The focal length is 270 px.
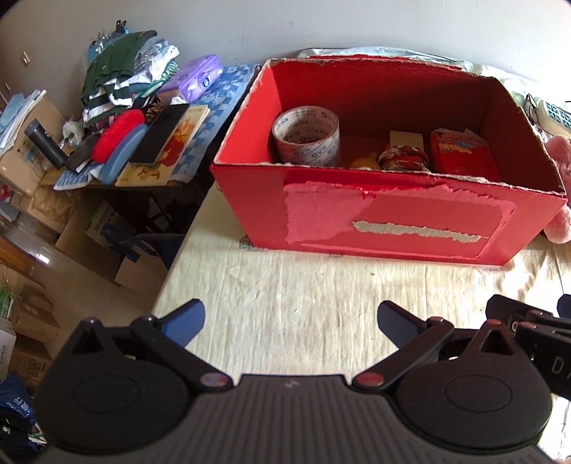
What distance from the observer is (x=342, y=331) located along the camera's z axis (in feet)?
0.78

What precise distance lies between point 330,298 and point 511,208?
186mm

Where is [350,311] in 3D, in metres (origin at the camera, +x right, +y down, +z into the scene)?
(0.054, 0.071, 0.245)

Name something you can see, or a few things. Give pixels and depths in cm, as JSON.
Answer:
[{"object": "side table", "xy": [215, 114], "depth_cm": 47.6}, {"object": "red packet", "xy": [462, 154], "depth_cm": 26.4}, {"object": "red cardboard box", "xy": [393, 228], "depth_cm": 21.2}]

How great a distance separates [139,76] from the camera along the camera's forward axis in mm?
485

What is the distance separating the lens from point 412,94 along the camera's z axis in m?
0.27

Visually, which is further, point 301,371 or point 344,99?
point 344,99

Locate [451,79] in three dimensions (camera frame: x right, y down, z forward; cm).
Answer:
(18.8, -18.9, 23.5)

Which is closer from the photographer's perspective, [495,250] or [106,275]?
[495,250]

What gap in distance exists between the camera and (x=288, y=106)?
329 millimetres

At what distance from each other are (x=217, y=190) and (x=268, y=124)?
11.8cm

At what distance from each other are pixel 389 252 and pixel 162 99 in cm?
59.6

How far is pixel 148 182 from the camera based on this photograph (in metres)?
0.41

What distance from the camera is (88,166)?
499 mm

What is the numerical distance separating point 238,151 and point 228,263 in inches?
5.07

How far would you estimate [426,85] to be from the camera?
10.04 inches

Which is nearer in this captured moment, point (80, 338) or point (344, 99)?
point (80, 338)

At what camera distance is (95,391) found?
44 mm
